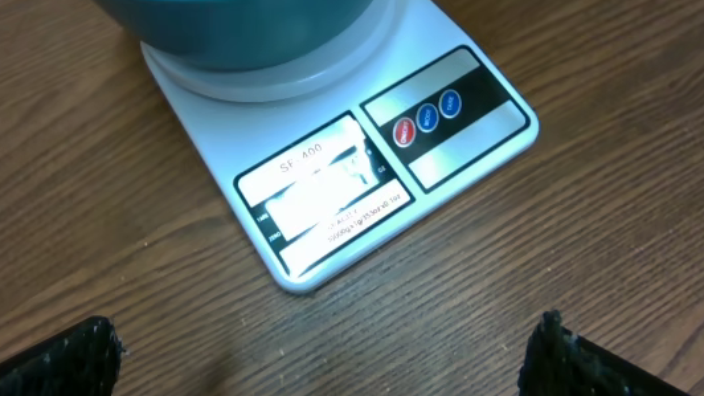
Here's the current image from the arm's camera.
Q1. Quick one: lateral offset from the jaws to the bowl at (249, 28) (m)? Just the number. Count left as positive.
A1. 0.029

Q2. Figure out the distance from the fingertips to the scale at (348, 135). Measure in m. Just the number.
A2. 0.129

Q3. What's the vertical misalignment between the gripper heading and the bowl, seen in the wrist cam (m)? Just the number. Count up as positive.
A3. 0.056

